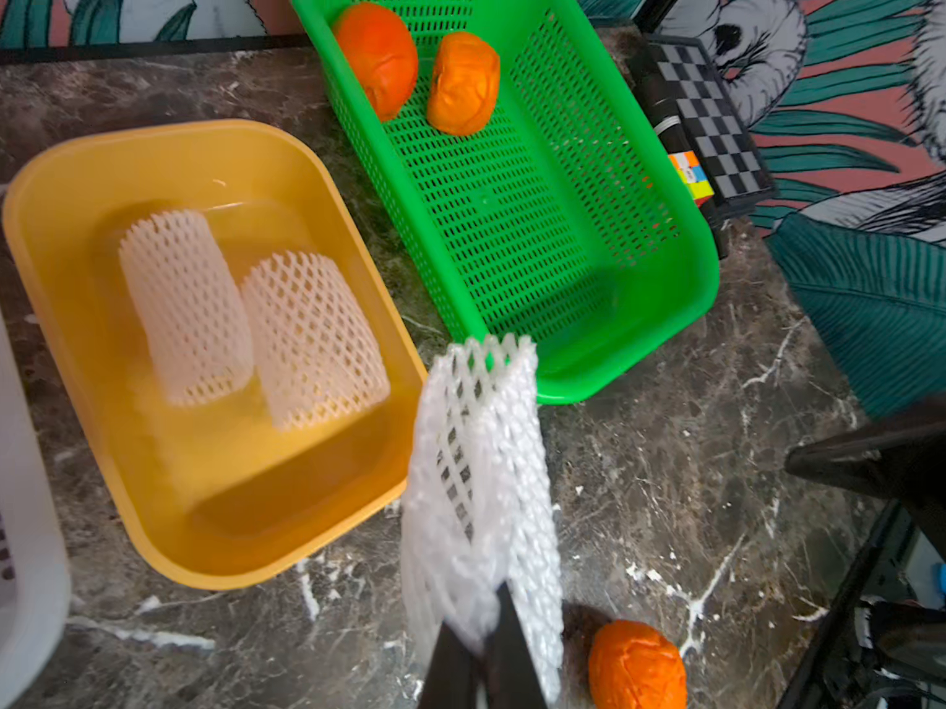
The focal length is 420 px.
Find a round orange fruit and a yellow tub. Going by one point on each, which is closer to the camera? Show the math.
Round orange fruit: at (463, 96), depth ≈ 37.1 cm
Yellow tub: at (236, 496), depth ≈ 26.3 cm
Depths: 26.3 < 37.1
Closer to the camera: yellow tub
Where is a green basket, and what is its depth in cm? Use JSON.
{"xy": [546, 214], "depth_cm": 43.3}
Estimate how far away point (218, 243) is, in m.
0.30
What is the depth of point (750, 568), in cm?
41.6
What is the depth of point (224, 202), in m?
0.30
